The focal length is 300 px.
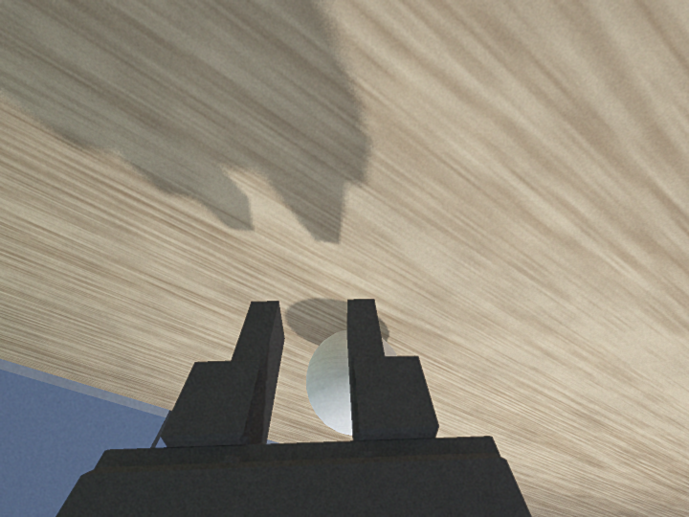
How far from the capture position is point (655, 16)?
8.3 centimetres

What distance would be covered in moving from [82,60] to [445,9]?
0.13m

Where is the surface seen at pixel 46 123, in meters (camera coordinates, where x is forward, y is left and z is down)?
(0.135, 0.135, -0.061)

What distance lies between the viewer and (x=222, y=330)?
25.4cm

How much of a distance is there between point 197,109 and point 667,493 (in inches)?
27.85

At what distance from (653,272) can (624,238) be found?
0.03 meters

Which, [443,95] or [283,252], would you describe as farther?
[283,252]

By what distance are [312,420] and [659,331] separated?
0.37 metres

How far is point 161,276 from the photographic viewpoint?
0.21 meters

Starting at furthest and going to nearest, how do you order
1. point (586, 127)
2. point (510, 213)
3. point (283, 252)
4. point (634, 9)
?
point (283, 252) > point (510, 213) > point (586, 127) > point (634, 9)

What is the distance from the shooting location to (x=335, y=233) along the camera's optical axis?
0.516 feet

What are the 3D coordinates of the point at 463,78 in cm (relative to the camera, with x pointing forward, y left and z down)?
(10.0, -4.0, -6.1)

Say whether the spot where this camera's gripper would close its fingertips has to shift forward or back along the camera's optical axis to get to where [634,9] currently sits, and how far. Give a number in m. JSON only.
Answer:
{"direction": "back", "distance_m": 0.051}

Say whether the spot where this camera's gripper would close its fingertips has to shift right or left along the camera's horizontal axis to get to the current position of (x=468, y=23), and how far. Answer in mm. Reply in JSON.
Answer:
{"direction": "right", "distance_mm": 51}

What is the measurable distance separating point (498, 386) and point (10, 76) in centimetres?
35.3

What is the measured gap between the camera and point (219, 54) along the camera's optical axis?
10.5cm

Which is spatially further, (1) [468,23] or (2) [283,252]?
(2) [283,252]

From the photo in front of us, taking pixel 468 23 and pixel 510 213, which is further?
pixel 510 213

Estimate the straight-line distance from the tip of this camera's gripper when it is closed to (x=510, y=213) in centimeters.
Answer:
10.0

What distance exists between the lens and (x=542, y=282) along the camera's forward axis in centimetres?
16.2

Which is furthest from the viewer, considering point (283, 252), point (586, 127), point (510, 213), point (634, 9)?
point (283, 252)

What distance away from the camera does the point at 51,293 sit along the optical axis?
0.25 meters

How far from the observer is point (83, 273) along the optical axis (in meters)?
0.22

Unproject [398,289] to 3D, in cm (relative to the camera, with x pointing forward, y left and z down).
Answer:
(18.3, -3.3, 1.9)

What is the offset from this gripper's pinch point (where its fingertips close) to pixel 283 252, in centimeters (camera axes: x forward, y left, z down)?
(3.9, 2.2, -3.1)

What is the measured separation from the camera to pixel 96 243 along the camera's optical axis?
0.630 feet

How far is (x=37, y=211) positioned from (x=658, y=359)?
15.87 inches
